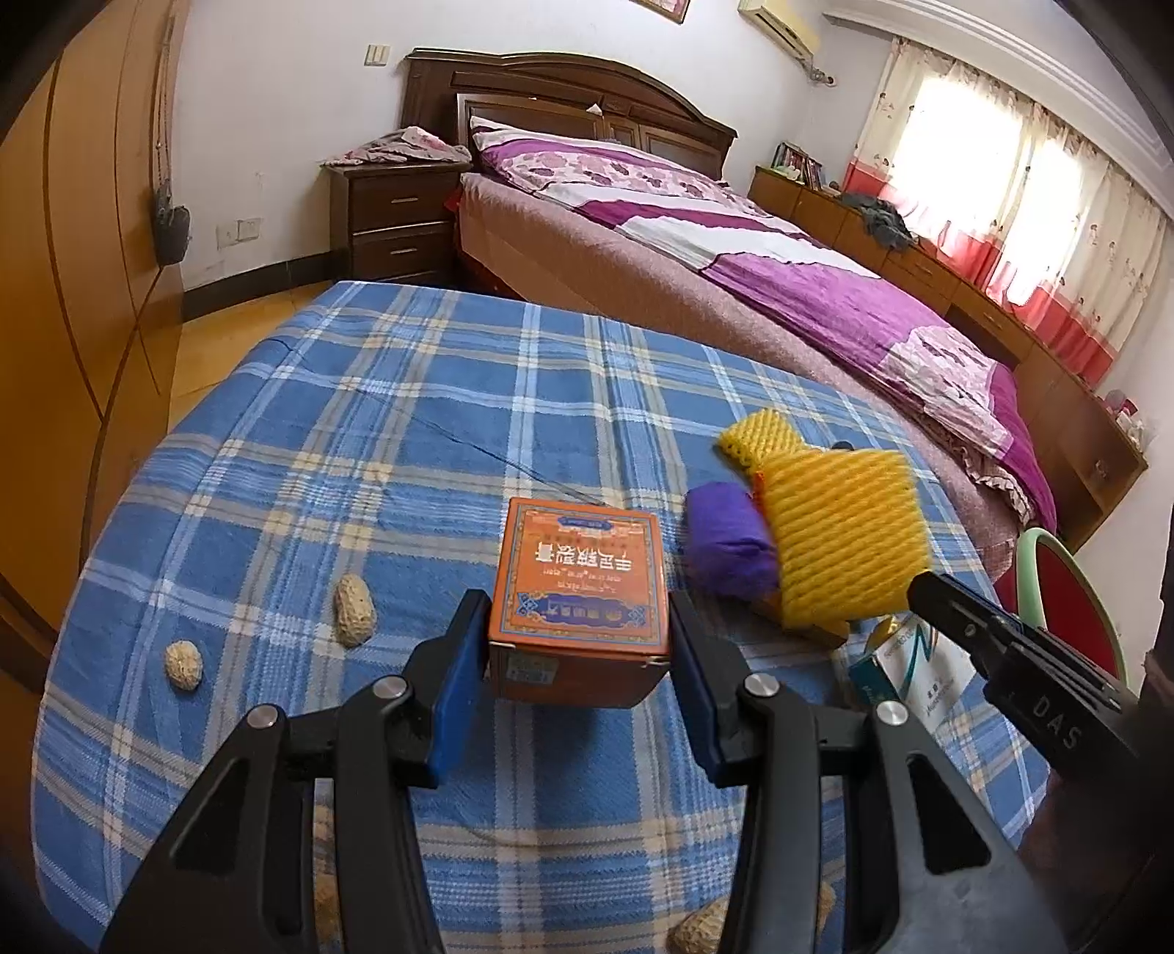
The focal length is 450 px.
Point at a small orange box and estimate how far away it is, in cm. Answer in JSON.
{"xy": [580, 604], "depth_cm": 10.8}
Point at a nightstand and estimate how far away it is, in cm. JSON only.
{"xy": [389, 216], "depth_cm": 122.4}
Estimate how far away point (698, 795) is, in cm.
12.8
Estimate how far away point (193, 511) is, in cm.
15.1
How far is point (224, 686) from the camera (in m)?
0.111
